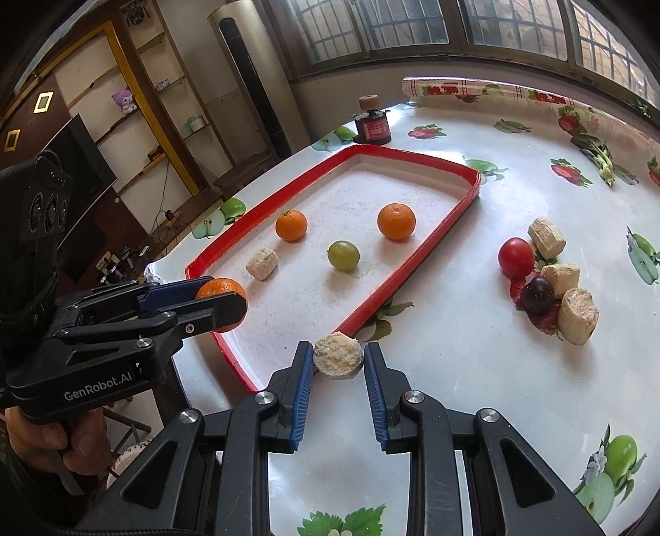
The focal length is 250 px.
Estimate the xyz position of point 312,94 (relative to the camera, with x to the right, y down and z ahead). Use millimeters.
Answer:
(-195, -1501, 1596)

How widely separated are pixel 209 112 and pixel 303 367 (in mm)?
2139

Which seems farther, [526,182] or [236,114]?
[236,114]

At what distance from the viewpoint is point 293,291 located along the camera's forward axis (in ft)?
0.75

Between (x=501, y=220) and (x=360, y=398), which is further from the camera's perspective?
(x=501, y=220)

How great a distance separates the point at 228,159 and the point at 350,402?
2.13m

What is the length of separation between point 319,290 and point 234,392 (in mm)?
113

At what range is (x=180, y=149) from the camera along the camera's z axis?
1458 mm

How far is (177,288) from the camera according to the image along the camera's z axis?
0.474 ft

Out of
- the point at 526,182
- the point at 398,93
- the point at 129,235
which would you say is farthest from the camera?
the point at 129,235

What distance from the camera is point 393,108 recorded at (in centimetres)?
48.7

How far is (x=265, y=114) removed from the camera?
152.9 centimetres

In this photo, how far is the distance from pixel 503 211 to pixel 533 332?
0.458 ft

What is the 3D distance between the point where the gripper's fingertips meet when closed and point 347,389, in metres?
0.05

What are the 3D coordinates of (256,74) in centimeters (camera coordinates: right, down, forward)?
(-56.3, -147.4, 126.7)

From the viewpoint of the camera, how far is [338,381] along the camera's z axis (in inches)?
6.56

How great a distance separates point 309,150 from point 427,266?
32.6 cm

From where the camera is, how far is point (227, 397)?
0.573 feet

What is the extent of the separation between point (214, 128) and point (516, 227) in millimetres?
2054

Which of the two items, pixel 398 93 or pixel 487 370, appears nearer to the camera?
pixel 487 370

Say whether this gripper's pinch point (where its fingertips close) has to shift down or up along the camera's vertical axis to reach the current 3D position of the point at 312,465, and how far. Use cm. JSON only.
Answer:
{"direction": "down", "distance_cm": 8.0}

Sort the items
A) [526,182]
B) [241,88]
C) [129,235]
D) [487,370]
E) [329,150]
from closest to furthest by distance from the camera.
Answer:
[487,370], [526,182], [329,150], [241,88], [129,235]

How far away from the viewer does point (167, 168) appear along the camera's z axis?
1.51m

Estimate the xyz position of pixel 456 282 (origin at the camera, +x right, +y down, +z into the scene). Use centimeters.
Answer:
(9.6, -0.1, 18.8)

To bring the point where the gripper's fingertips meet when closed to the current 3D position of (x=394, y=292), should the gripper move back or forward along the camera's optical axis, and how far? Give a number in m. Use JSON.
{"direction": "forward", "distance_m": 0.069}

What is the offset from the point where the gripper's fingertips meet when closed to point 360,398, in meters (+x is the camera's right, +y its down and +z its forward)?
(0.014, 0.039, 0.026)

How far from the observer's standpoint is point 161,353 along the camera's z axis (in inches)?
3.19
